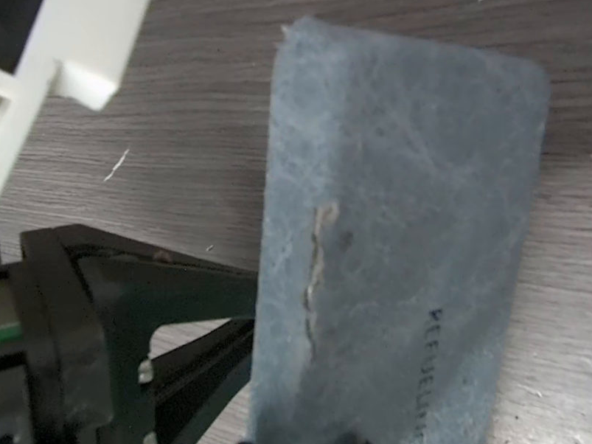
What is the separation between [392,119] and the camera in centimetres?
8.2

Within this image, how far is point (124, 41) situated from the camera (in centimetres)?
10.7

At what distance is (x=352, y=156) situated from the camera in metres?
0.08

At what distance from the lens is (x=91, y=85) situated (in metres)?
0.11

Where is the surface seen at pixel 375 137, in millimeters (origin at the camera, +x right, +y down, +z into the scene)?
(13, -13, 81)

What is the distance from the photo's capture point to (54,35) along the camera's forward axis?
3.99 inches

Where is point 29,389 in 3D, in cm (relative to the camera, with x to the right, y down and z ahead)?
(-5.2, 3.0, 10.3)

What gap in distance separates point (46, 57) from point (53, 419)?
0.222ft

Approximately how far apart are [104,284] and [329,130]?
0.256 ft

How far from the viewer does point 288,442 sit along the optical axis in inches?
3.54

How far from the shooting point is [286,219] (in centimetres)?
8.5

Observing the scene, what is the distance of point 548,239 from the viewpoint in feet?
0.47

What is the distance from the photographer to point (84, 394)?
0.11m

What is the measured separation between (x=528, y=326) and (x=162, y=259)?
0.373 feet

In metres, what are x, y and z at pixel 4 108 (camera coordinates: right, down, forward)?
(-0.058, -0.022, 0.102)

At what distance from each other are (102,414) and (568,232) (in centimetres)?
12.8
